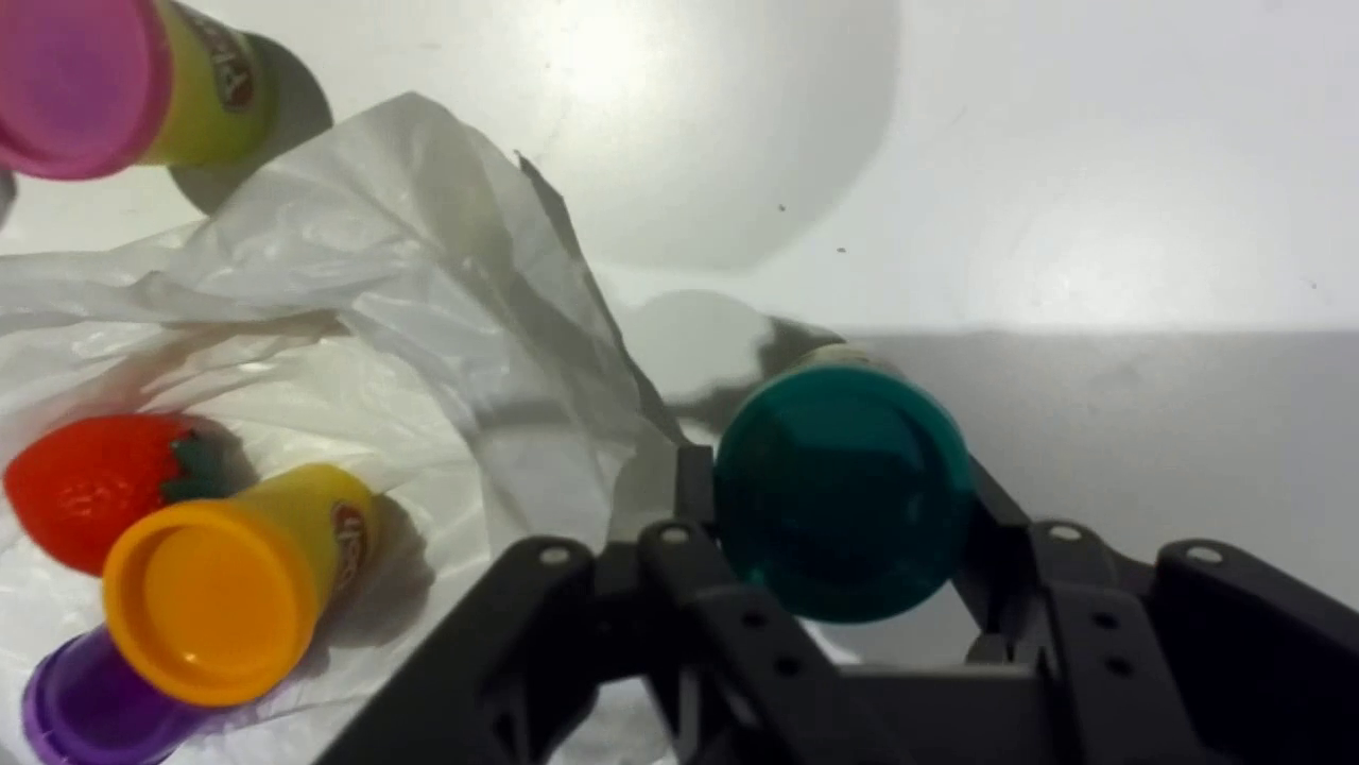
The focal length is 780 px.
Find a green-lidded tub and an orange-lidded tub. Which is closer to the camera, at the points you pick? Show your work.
Green-lidded tub: pixel (843, 493), depth ≈ 15.2 cm
Orange-lidded tub: pixel (211, 596), depth ≈ 19.5 cm
Depths: 15.2 < 19.5
Answer: green-lidded tub
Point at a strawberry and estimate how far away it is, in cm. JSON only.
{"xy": [97, 485], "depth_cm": 20.6}
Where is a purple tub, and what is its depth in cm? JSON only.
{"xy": [122, 695], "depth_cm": 21.9}
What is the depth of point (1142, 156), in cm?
19.8
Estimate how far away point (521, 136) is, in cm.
21.3
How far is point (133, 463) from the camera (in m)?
0.208
